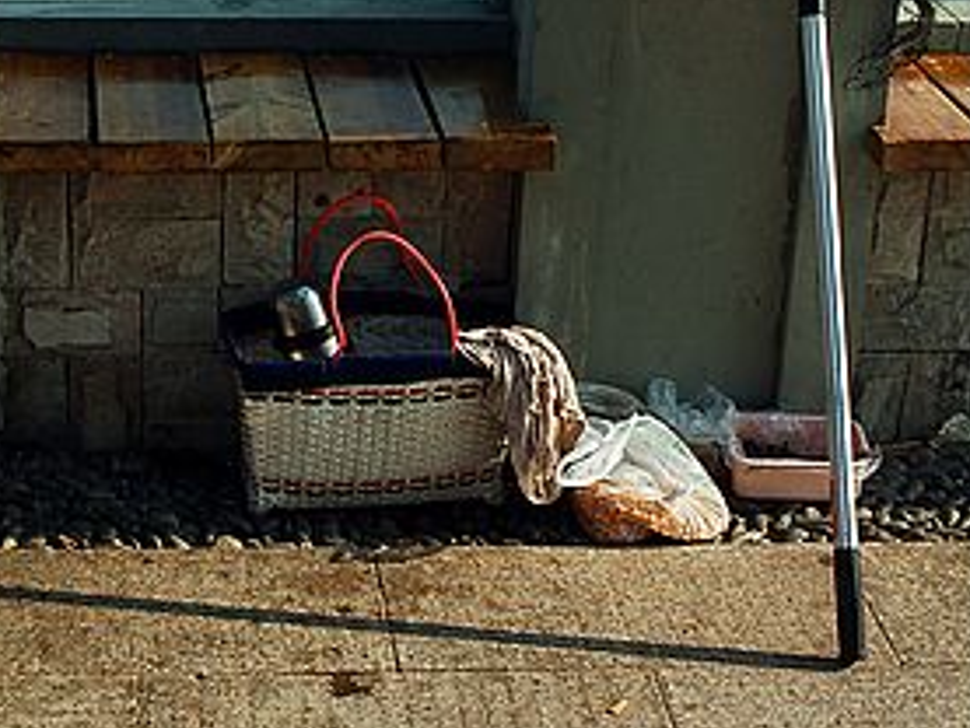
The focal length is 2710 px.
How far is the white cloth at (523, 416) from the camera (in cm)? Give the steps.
Endpoints: (488, 326), (557, 501)
Real size ≈ 34.5 cm
Size in the image = √((557 - 488)² + (501 - 326)²) = 188 px
Distance from the camera = focal length · real size / size in the image = 2710 · 34.5 / 188 = 497.3 cm
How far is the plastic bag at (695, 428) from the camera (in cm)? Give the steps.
Endpoints: (652, 379), (733, 451)
Real size ≈ 21.4 cm
Size in the image = √((733 - 652)² + (451 - 379)²) = 108 px
Distance from the camera = focal length · real size / size in the image = 2710 · 21.4 / 108 = 537.0 cm
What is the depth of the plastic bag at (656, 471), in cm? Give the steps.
Endpoints: (560, 485), (718, 486)
Real size ≈ 29.4 cm
Size in the image = √((718 - 560)² + (486 - 485)²) = 158 px
Distance from the camera = focal length · real size / size in the image = 2710 · 29.4 / 158 = 504.3 cm
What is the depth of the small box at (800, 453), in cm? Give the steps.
Endpoints: (719, 455), (880, 460)
Real size ≈ 31.1 cm
Size in the image = √((880 - 719)² + (460 - 455)²) = 161 px
Distance from the camera = focal length · real size / size in the image = 2710 · 31.1 / 161 = 523.5 cm
